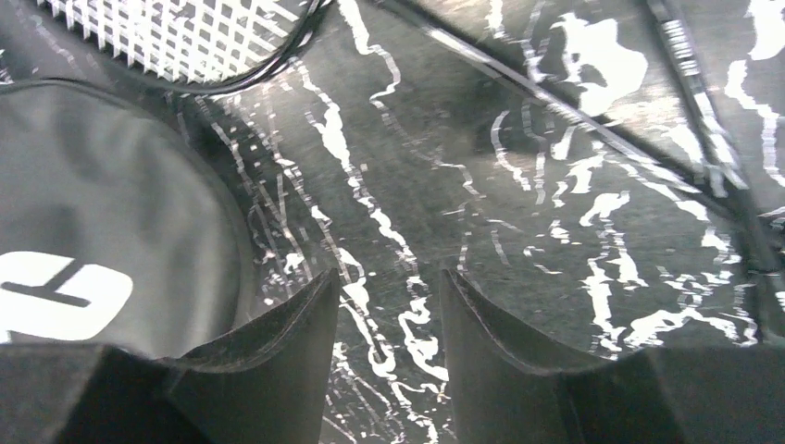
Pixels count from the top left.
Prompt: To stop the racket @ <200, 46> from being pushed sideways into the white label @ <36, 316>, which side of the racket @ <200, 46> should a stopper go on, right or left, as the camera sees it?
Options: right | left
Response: left

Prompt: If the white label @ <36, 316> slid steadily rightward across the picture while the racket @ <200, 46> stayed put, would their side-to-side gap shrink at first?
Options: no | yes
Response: yes

